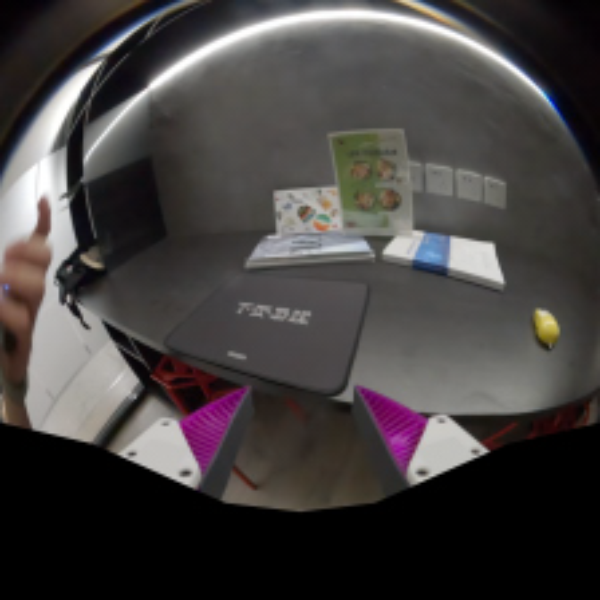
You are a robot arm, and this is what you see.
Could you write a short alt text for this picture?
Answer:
A wide-angle view from above a two-fingered gripper facing a dark table with a black mat, printed papers and a lemon, with a person's hand at the left.
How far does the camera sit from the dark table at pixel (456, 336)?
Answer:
Maybe 28.5 cm.
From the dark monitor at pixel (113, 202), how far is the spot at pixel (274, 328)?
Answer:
Just about 104.4 cm.
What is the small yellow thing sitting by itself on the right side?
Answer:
It looks like a lemon.
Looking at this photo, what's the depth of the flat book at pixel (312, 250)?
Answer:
Close to 57.4 cm.
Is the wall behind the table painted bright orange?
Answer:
No, it's dark grey.
